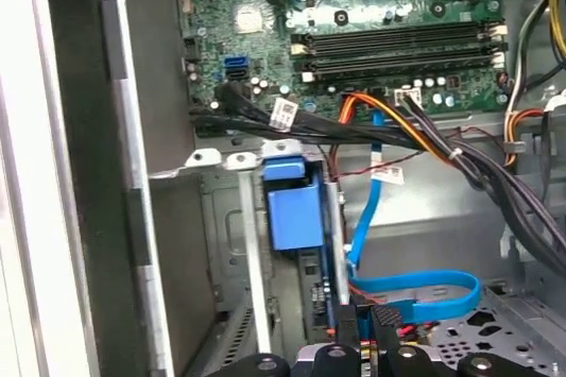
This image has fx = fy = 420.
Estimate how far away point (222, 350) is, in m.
0.256
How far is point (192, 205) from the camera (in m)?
0.306
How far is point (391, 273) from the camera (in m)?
0.348
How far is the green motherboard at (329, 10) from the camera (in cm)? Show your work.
Physical span ≈ 24.4 cm
Edges: (181, 10), (501, 10)
Apparent span = 501 - 181 = 320 px
Distance = focal length · physical span / apparent span = 420 · 24.4 / 320 = 32.0 cm
